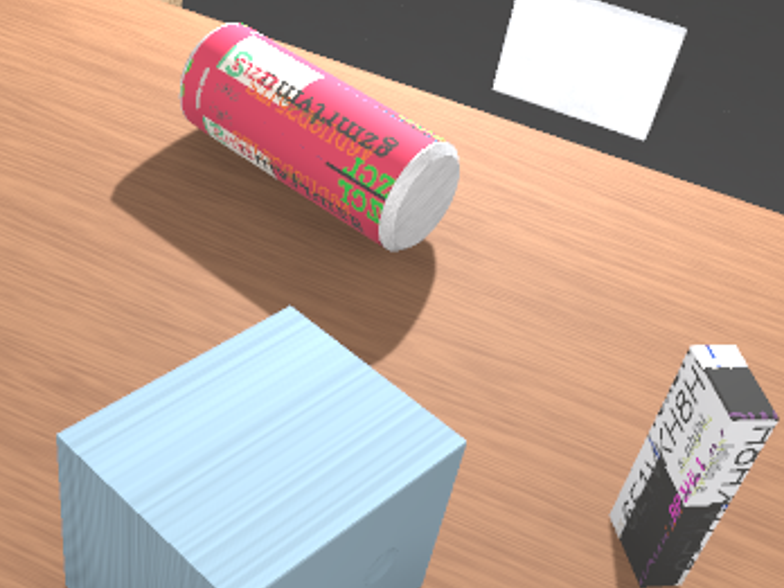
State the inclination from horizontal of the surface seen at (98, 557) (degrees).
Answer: 90
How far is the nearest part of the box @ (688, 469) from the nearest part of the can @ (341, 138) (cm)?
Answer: 15.3
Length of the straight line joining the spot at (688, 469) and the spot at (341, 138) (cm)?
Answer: 21.6
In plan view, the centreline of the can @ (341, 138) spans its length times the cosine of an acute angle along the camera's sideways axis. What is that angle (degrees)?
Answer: 40
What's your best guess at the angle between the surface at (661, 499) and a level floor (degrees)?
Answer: 90
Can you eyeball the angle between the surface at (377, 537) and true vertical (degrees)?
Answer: 2
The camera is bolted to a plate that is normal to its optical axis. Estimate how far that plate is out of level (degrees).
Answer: 51
